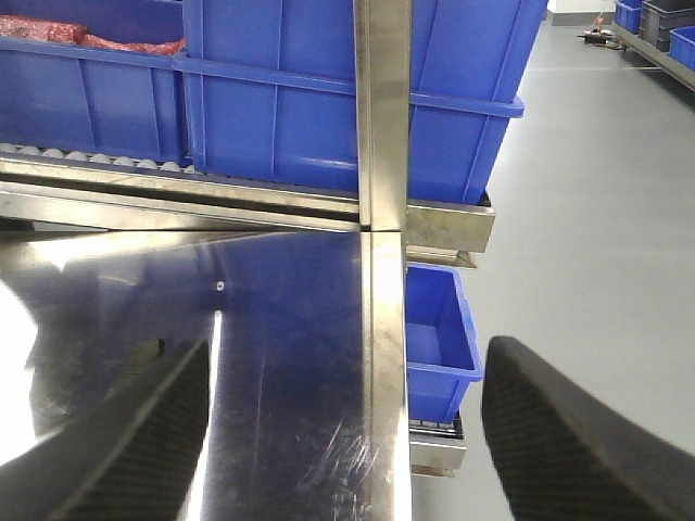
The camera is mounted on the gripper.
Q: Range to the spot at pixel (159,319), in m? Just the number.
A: 0.60
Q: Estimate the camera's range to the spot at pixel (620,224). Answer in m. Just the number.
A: 2.31
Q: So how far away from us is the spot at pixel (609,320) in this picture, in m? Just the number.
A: 1.80
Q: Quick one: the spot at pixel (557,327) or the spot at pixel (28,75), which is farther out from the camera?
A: spot at pixel (557,327)
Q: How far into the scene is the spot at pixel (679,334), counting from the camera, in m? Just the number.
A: 1.74
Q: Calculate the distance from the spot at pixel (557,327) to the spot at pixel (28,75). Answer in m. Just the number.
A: 1.62
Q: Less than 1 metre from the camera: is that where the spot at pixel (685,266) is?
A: Nope.
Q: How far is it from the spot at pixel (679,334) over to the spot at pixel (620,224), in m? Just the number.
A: 0.69
